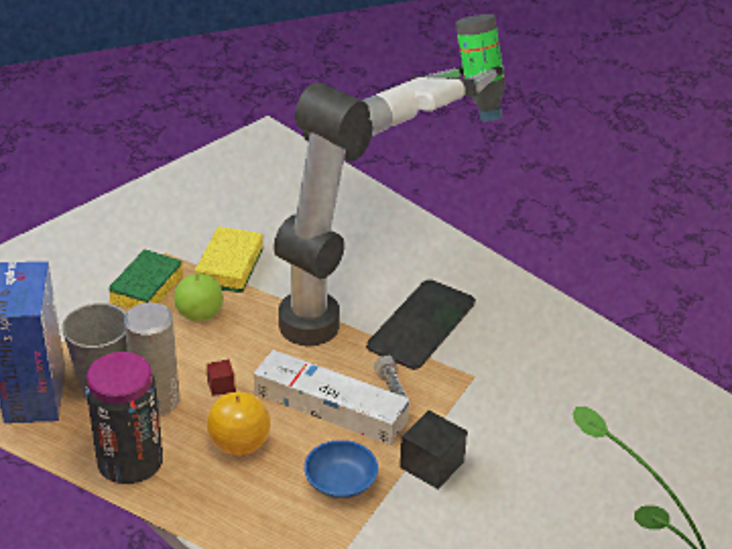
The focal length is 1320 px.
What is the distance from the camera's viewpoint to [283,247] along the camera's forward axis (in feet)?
5.053

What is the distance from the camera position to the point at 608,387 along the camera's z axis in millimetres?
1568

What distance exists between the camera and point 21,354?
1430 mm

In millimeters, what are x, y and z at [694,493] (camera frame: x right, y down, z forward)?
(359, 239, 1442)

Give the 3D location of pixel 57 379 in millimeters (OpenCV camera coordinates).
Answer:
(-353, 120, 1505)

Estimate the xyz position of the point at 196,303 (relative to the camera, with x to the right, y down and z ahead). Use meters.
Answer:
(-0.207, 0.036, 1.602)

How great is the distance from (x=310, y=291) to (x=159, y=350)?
213 mm

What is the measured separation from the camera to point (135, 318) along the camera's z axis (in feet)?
4.717

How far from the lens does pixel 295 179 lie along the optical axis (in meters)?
1.883

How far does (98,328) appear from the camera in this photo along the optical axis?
1523mm

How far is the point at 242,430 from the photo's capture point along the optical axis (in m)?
1.425

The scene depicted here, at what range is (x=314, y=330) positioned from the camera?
158.8cm

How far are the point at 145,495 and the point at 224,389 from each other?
174mm

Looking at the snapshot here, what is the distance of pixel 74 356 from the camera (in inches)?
58.02
